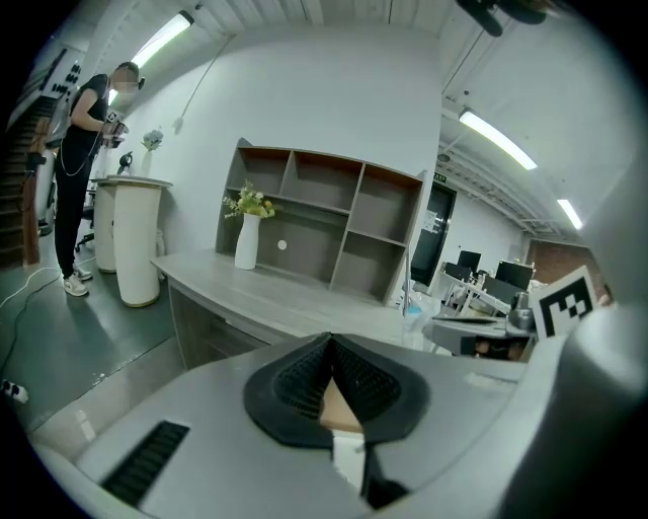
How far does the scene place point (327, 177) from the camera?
2.213 ft

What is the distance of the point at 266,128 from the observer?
68.4 centimetres

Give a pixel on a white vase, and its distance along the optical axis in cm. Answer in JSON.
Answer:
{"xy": [245, 242], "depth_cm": 59.8}

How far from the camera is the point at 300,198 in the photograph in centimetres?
70.9

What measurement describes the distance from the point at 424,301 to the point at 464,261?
3370 millimetres

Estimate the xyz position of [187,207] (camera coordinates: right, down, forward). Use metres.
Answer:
(-0.992, -0.366, 0.839)

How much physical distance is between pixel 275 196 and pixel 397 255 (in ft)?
1.91

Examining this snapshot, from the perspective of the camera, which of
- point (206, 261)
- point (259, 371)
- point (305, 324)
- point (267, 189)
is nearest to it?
point (259, 371)

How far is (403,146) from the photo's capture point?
609 mm

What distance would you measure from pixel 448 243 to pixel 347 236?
11.451 ft

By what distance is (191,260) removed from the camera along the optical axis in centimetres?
52.9

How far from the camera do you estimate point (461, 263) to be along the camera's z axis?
2448mm

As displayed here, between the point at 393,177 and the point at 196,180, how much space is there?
1215 millimetres

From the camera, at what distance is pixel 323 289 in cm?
64.7

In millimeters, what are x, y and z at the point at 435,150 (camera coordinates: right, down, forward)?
(559, -553, 585)

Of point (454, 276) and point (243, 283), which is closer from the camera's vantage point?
point (243, 283)

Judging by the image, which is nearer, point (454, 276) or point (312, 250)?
point (312, 250)

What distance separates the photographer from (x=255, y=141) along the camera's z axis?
706 mm
